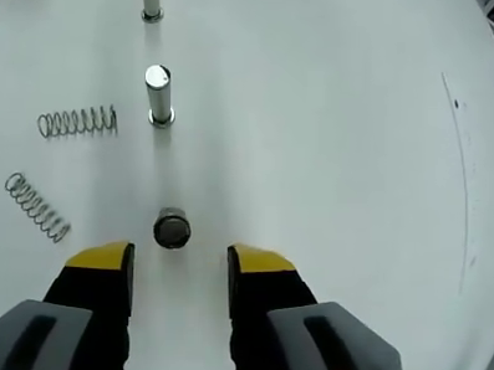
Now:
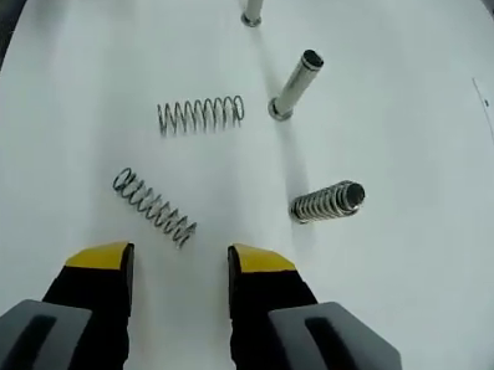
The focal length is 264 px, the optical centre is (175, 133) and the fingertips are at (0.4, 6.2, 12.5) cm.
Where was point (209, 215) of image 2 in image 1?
[87, 216]
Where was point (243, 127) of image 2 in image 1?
[119, 134]
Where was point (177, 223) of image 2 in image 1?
[54, 222]
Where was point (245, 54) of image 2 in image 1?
[138, 54]
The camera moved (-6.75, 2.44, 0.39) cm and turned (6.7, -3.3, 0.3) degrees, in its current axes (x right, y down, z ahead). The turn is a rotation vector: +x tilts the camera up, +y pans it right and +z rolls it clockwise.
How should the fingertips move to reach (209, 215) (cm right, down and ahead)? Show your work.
In image 1: (87, 216)
Lens distortion: too large to triangulate
Estimated depth ≈ 14.3 cm
Right of the camera ≈ 1.9 cm
Down from the camera ≈ 4.6 cm
From the fingertips = (right, down, depth) − fingertips = (1.9, 4.6, 14.3) − (0.4, 6.2, 12.5) = (1.5, -1.6, 1.8) cm
Between the fingers? no
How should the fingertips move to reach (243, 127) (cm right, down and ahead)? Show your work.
In image 1: (119, 134)
Lens distortion: small
Without the rotation = (119, 134) rotated by (-6.7, 3.3, -0.3) degrees = (134, 165)
Disparity in x = 134 − 243 = -109 px
Pixels from centre = 134 − 175 = -41 px
Depth = (focal length × move right − pixels from centre × move ahead) / disparity = (264 × (-6.75) − (-41) × 0.39) / (-109) = (-1782 − (-15.99)) / (-109) = -1766.01 / (-109) = 16.2 cm
Right of the camera = (x − centre x) × depth / focal length = (243 − 175) × 16.2 / 264 = 4.2 cm
Down from the camera = (y − centre y) × depth / focal length = (127 − 133) × 16.2 / 264 = -0.4 cm
From the fingertips = (right, down, depth) − fingertips = (4.2, -0.4, 16.2) − (0.4, 6.2, 12.5) = (3.8, -6.6, 3.7) cm
Between the fingers? no
